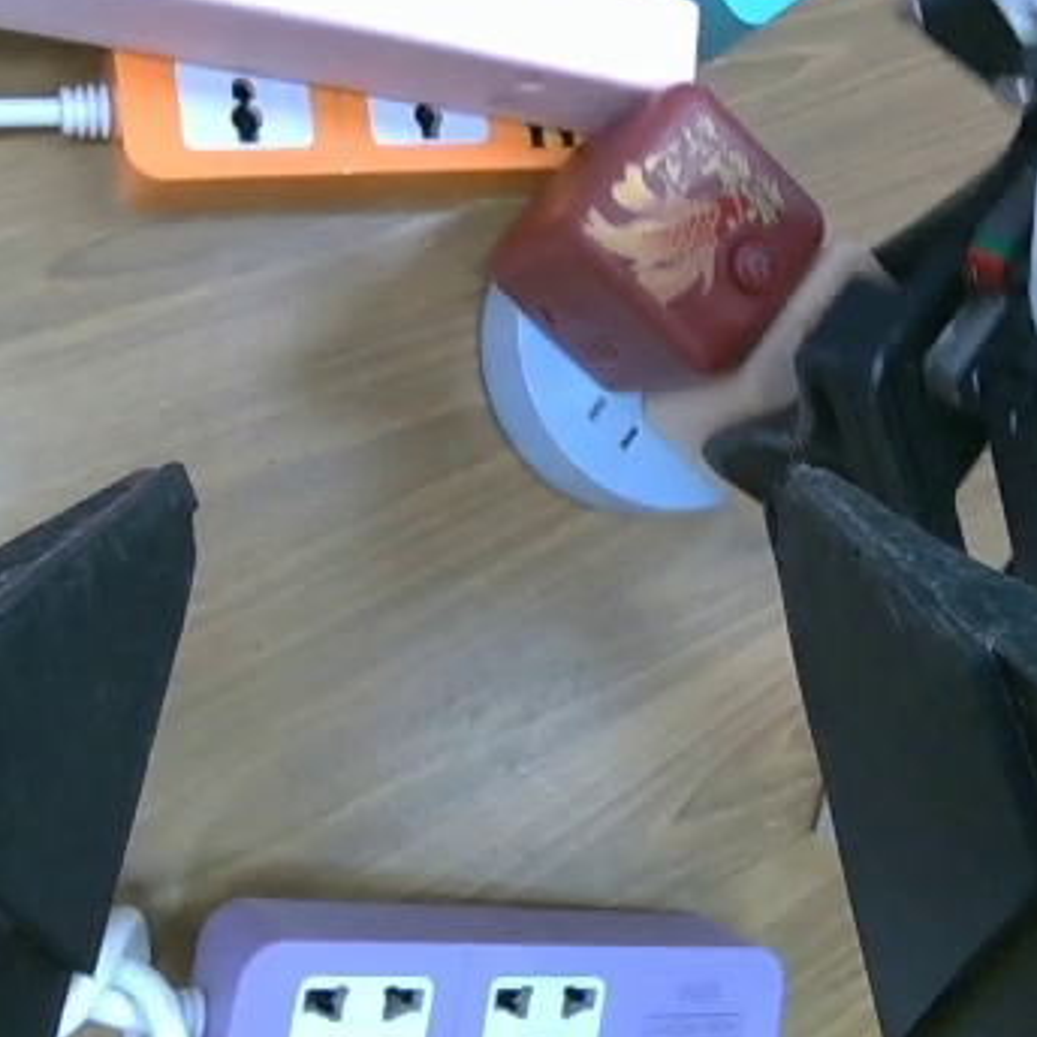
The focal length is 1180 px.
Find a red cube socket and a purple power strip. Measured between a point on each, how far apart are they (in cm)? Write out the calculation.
Red cube socket: pixel (673, 236), depth ≈ 28.1 cm
Purple power strip: pixel (318, 984), depth ≈ 26.2 cm
Gap across the image ≈ 18.8 cm
Depth gap = 28.1 − 26.2 = 1.9 cm
Straight-line distance = √(gap across the image² + depth gap²) = √(18.8² + 1.9²) = 18.9 cm
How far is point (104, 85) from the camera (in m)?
0.309
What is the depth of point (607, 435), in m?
0.332
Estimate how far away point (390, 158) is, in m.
0.315
